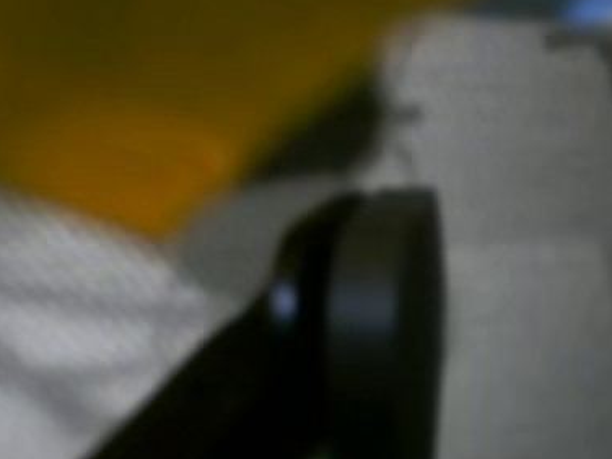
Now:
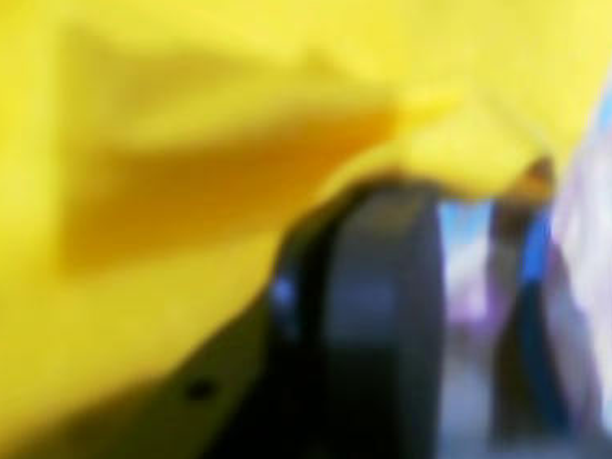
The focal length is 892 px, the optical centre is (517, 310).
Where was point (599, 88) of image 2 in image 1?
out of view
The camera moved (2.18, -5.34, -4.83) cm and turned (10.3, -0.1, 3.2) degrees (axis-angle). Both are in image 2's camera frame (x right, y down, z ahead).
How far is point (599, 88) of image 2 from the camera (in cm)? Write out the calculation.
Match in image 1: out of view, so can't triangulate
Estimated depth ≈ 16.8 cm
